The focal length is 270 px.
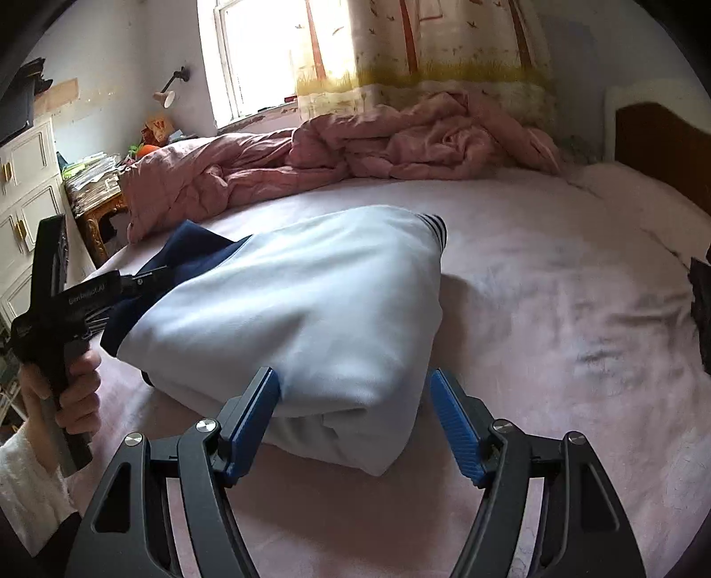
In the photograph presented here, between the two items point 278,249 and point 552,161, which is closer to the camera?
point 278,249

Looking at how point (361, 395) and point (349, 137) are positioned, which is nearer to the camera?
point (361, 395)

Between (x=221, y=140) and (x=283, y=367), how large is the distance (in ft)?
2.83

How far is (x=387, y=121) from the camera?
26.10 inches

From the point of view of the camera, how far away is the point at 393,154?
669 mm

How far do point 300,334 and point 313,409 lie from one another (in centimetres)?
4.1

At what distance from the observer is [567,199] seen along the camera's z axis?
0.47 metres

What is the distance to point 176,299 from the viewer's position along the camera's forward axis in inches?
7.19

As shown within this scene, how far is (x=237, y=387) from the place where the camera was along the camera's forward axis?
136 mm

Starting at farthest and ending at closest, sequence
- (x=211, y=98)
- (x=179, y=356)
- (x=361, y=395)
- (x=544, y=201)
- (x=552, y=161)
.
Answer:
1. (x=211, y=98)
2. (x=552, y=161)
3. (x=544, y=201)
4. (x=179, y=356)
5. (x=361, y=395)

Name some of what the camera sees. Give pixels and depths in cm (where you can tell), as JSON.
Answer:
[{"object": "rumpled pink quilt", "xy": [355, 142], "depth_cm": 71.2}, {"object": "curtain", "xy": [444, 48]}, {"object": "bed", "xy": [555, 289], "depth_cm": 23.9}]

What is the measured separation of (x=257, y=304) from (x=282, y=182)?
2.142ft

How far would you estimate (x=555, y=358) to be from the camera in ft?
0.56

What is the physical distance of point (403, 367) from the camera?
129mm

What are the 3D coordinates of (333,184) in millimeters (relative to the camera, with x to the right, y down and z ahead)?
(-54, -321, 723)

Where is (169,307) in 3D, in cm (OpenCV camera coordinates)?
(-14.2, 0.7, 17.6)

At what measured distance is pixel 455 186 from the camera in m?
0.57

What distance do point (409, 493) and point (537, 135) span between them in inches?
39.91
